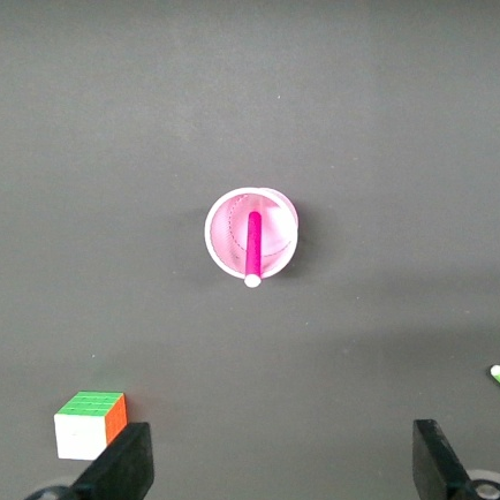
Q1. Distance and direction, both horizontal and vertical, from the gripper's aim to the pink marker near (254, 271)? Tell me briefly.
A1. Go 5 cm to the left and 5 cm up.

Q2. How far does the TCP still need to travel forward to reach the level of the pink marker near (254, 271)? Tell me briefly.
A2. 27 cm from the fingertips.

